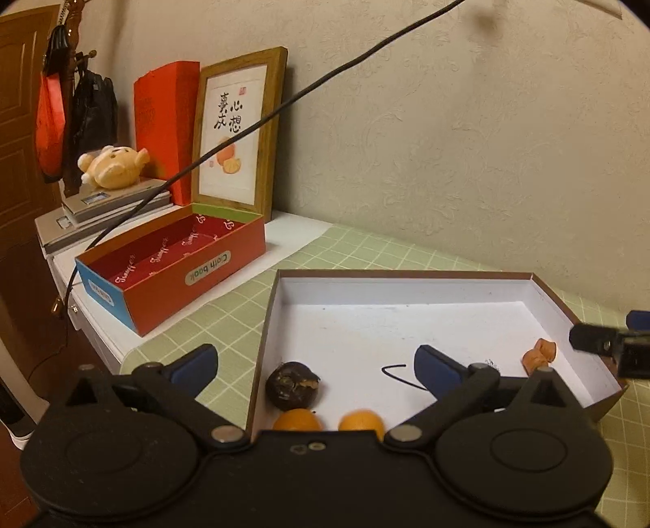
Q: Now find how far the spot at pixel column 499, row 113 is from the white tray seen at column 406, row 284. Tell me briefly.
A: Close to 30.7cm.
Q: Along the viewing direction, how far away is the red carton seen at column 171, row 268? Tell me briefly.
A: Around 30.5cm.
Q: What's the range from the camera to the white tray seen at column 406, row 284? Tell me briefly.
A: 33.3cm from the camera.
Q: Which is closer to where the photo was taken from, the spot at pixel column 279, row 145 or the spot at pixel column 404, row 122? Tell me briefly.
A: Going with the spot at pixel column 404, row 122.
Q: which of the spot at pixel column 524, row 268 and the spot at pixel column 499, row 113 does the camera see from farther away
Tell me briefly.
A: Farther: the spot at pixel column 524, row 268
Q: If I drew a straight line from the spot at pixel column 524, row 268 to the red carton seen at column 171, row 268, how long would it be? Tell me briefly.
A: It's about 51.6cm.
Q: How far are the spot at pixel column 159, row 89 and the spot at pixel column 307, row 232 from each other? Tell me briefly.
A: 54.1cm or so.
